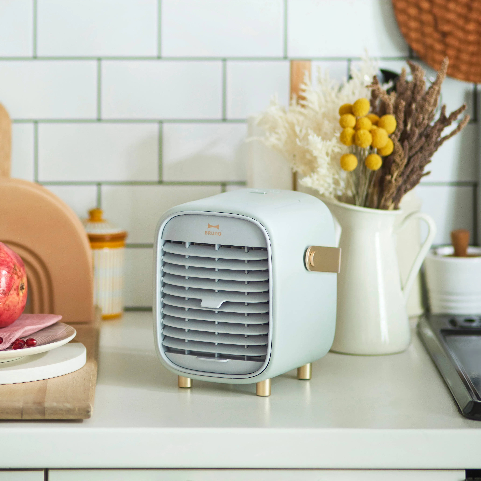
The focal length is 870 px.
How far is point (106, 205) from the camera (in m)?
1.160
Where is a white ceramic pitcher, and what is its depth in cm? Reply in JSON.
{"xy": [373, 281], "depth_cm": 96.6}
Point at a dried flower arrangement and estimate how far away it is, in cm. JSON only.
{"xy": [362, 134], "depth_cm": 90.0}
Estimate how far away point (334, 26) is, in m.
1.140
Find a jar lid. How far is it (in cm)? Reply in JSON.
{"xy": [101, 227], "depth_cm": 110.9}
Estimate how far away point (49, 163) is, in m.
1.153
